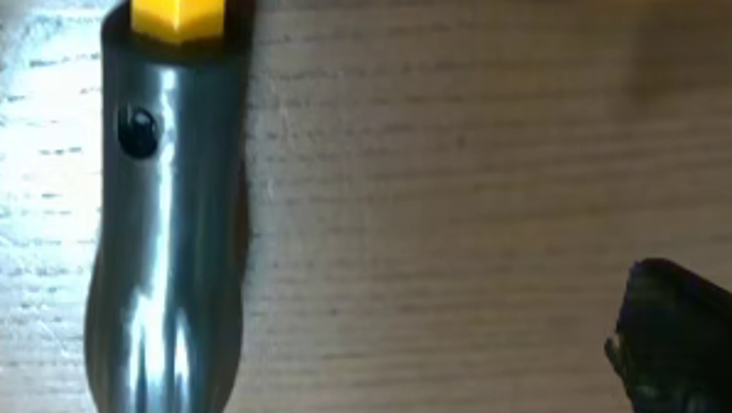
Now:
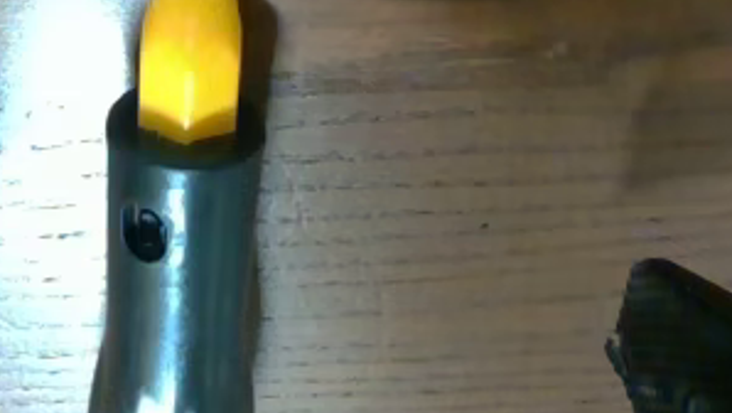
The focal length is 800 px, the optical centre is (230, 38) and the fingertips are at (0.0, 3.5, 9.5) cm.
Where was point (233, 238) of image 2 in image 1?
[221, 143]
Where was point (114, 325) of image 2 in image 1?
[109, 228]
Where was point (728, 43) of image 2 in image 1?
out of view
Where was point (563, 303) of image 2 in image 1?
[537, 220]
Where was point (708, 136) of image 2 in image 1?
[672, 53]
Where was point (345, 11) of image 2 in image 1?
out of view
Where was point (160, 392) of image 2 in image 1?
[153, 290]
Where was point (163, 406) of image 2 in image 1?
[155, 308]
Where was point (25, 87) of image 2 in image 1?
[25, 2]
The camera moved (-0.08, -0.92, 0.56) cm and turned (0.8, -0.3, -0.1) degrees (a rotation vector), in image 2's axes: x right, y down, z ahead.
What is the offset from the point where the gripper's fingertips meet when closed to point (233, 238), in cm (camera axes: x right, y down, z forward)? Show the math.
In image 1: (221, 143)
Lens distortion: small
With the camera's turn undone = (221, 143) rotated by (-0.8, 0.3, 0.1) degrees = (225, 154)
Parallax in y = 154 - 238 = -84 px
Pixels from centre = 154 - 38 = 116 px
Depth = (focal length * move down - pixels from centre * move ahead) / parallax = (800 * (-0.92) - 116 * 0.56) / (-84) = (-736 - 64.96) / (-84) = -800.96 / (-84) = 9.5 cm
Right of the camera = (x - centre x) * depth / focal length = (233 - 230) * 9.5 / 800 = 0.0 cm
Down from the camera = (y - centre y) * depth / focal length = (238 - 38) * 9.5 / 800 = 2.4 cm
From the fingertips = (right, down, depth) - fingertips = (0.0, 2.4, 9.5) - (0.0, 3.5, 9.5) = (0.0, -1.1, 0.0) cm
Between the fingers? maybe
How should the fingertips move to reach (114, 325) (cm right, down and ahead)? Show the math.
In image 1: (109, 228)
Lens distortion: small
With the camera's turn undone = (109, 228) rotated by (-0.8, 0.3, 0.1) degrees = (113, 239)
Parallax in y = 239 - 325 = -86 px
Pixels from centre = 239 - 38 = 201 px
Depth = (focal length * move down - pixels from centre * move ahead) / parallax = (800 * (-0.92) - 201 * 0.56) / (-86) = (-736 - 112.56) / (-86) = -848.56 / (-86) = 9.9 cm
Right of the camera = (x - centre x) * depth / focal length = (114 - 230) * 9.9 / 800 = -1.4 cm
Down from the camera = (y - centre y) * depth / focal length = (325 - 38) * 9.9 / 800 = 3.6 cm
From the fingertips = (right, down, depth) - fingertips = (-1.4, 3.6, 9.9) - (0.0, 3.5, 9.5) = (-1.4, 0.1, 0.4) cm
Between the fingers? yes
